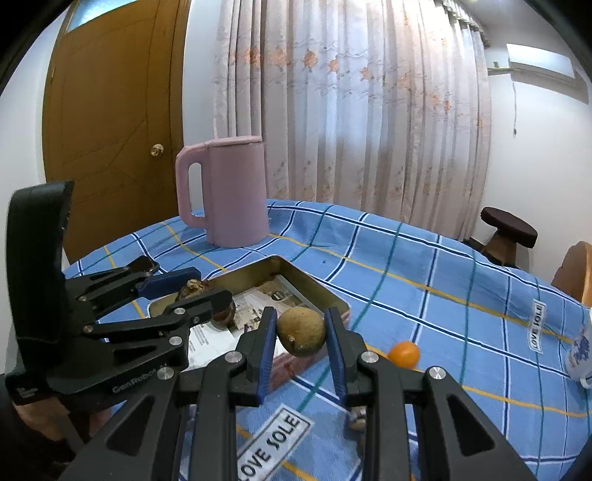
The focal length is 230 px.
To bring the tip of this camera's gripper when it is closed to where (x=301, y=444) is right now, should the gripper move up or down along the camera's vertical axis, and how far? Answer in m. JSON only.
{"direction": "down", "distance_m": 0.126}

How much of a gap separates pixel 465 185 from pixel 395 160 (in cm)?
101.0

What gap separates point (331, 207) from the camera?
1.543ft

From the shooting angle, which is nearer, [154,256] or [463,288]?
[463,288]

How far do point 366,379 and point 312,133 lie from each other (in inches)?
43.23

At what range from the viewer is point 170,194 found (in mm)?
944

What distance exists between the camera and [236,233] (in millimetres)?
432

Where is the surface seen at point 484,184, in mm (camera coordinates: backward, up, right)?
(-1637, 714, 1871)

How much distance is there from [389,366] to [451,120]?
198.4 cm

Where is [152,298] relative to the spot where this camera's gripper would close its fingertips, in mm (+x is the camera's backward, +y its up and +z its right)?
(-22, 2, -118)

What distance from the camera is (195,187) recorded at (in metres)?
0.98

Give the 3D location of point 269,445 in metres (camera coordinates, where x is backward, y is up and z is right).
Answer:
(-0.142, -0.163, -0.025)

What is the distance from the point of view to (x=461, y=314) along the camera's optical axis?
26.9 centimetres

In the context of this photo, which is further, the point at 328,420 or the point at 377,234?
the point at 377,234

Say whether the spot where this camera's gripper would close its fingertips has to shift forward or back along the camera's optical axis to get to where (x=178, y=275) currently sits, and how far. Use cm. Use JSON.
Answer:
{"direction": "forward", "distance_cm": 3.9}

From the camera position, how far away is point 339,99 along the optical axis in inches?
38.15

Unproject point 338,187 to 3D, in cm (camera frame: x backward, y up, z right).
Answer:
(-124.5, 38.3, 22.9)

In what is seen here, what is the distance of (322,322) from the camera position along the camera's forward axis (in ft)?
0.35

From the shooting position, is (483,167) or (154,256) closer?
(154,256)

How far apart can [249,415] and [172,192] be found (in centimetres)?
106.3

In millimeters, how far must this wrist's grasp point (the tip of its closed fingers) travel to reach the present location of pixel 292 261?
272

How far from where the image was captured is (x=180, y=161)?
33.6cm

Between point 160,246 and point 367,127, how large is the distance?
1169 millimetres

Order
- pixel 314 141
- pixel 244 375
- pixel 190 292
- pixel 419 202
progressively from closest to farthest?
pixel 244 375, pixel 190 292, pixel 314 141, pixel 419 202

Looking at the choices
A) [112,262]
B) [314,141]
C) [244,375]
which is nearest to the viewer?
[244,375]

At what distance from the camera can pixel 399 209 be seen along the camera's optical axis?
4.342 feet

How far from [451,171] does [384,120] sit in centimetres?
88.1
